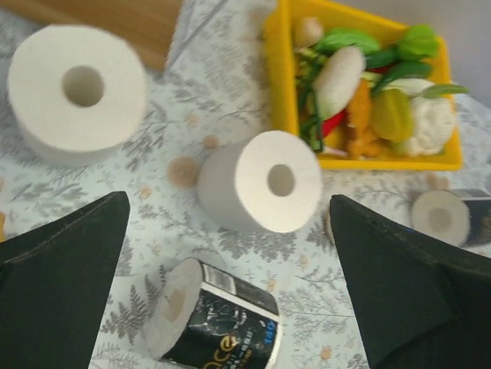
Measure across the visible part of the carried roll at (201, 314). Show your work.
Real size ≈ 12.8 cm
Endpoints: (156, 305), (281, 331)
Size in pixels = √((281 − 156)² + (331 − 305)²) = 128 px
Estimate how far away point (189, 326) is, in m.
0.300
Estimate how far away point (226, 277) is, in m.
0.347
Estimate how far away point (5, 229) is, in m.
0.329
